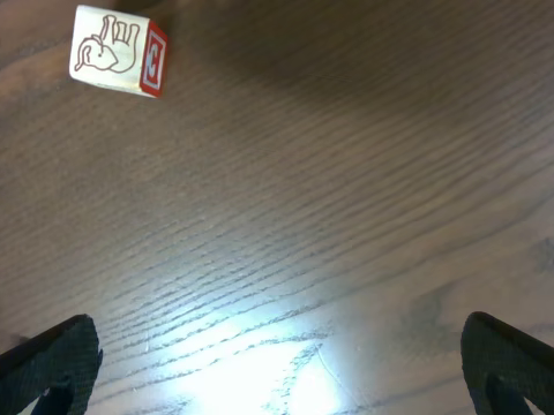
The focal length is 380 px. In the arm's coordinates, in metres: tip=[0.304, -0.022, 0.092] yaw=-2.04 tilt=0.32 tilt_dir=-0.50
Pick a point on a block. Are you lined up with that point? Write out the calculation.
Block: pixel (120, 42)
Spot straight below the gripper: (273, 251)
Offset right in the image ≈ -0.063 m
Offset up in the image ≈ 0.096 m
Image right, in the arm's axes = (cos(yaw), sin(yaw)) = (cos(-2.04), sin(-2.04)) = (-0.452, -0.892)
Image up, in the arm's axes = (-sin(yaw), cos(yaw)) = (0.892, -0.452)
Move = offset right × image right + offset up × image up = -0.063 × (-0.452, -0.892) + 0.096 × (0.892, -0.452) = (0.114, 0.013) m
Target = tip + move = (0.304, -0.022) + (0.114, 0.013) = (0.418, -0.009) m
Length of the move = √(0.114² + 0.013²) = 0.115 m
Lined up (within 0.02 m)? 0.115 ≥ 0.02, so no
